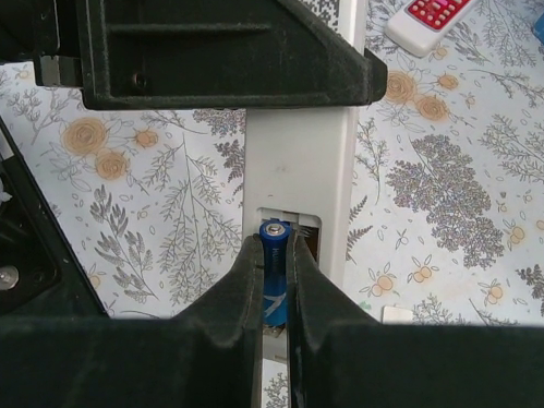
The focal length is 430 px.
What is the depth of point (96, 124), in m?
0.40
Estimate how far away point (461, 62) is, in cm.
44.5
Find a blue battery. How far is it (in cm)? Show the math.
Position in the image: (275, 232)
Edges: (275, 220), (275, 325)
Size in the image = 325 − 220 = 105 px
Real size ≈ 3.6 cm
Depth = focal length × real size ÷ size in the image = 430 × 3.6 ÷ 105 = 14.7 cm
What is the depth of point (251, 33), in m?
0.13
